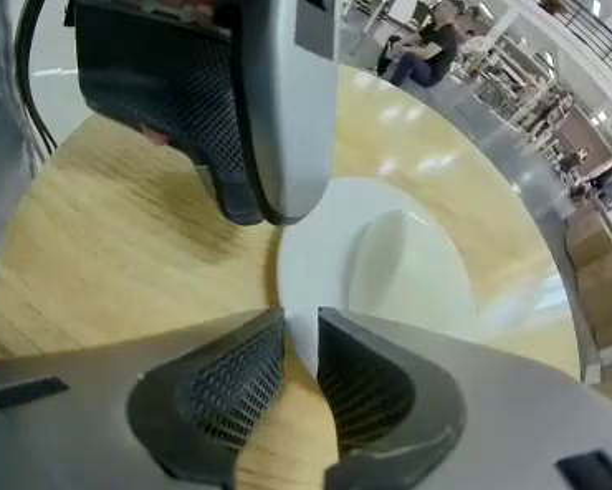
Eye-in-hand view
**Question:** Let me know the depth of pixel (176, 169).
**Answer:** 12.2 centimetres.

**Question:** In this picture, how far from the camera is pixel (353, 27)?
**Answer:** 214.8 centimetres.

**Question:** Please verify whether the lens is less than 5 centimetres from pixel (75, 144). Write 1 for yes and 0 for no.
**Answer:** 0

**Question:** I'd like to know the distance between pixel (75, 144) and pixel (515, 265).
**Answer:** 39.1 centimetres.

